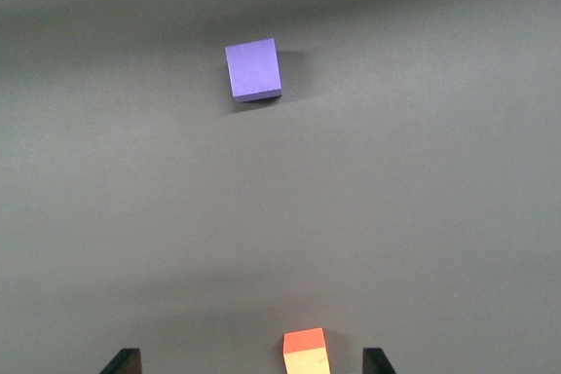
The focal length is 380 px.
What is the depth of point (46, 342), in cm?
62.2
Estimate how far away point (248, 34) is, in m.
0.51
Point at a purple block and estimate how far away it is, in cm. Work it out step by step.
Position in the image: (252, 61)
Edge pixels: (229, 74), (278, 66)
Size in the image = sqrt((278 - 229)**2 + (74 - 66)**2) = 50 px
Physical size ~ 6.2 cm
Distance from the camera = focal length * physical size / size in the image = 380 * 6.2 / 50 = 47.1 cm
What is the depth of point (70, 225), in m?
0.58
